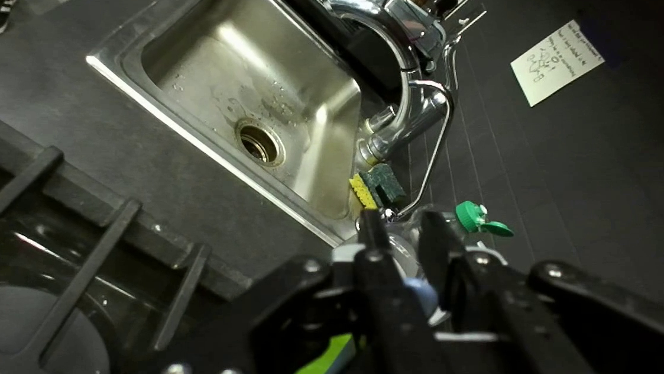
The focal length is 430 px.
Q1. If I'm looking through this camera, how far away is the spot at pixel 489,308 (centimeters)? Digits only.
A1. 10

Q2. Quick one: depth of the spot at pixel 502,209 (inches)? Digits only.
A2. 26

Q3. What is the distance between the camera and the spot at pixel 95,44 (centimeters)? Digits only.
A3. 49

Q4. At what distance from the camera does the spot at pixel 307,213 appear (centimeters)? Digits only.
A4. 58

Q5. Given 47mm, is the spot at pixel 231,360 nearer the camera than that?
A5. No

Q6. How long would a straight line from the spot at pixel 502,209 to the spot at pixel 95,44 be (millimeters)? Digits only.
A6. 587

